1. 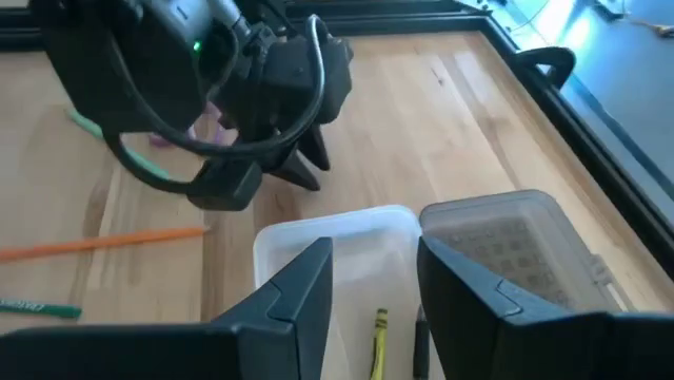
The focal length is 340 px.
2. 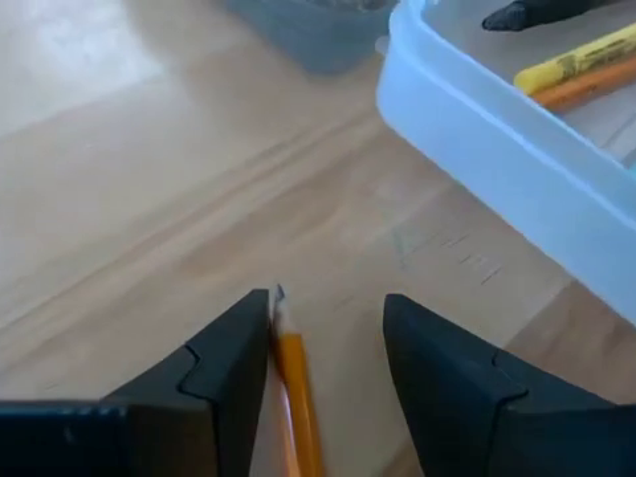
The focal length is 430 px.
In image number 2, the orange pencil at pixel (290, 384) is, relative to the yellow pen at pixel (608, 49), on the left.
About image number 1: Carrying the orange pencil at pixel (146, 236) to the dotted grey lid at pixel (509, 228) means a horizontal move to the right in the frame.
